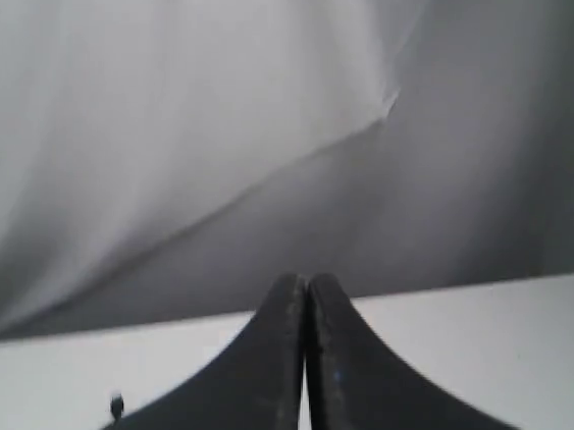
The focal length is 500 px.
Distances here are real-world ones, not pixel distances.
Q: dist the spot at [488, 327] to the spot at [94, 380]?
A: approx 51.6 centimeters
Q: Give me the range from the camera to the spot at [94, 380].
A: About 69.6 centimeters.
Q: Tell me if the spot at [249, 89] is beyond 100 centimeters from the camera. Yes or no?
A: no
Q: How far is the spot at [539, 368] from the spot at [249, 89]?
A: It's about 53.5 centimeters.
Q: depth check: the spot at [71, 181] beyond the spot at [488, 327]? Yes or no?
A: yes
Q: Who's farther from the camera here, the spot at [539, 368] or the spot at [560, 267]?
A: The spot at [560, 267] is the farther one.
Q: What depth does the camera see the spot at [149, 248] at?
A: I'd estimate 96.0 centimeters.
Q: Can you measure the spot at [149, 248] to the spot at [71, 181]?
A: Looks like 18.3 centimeters.
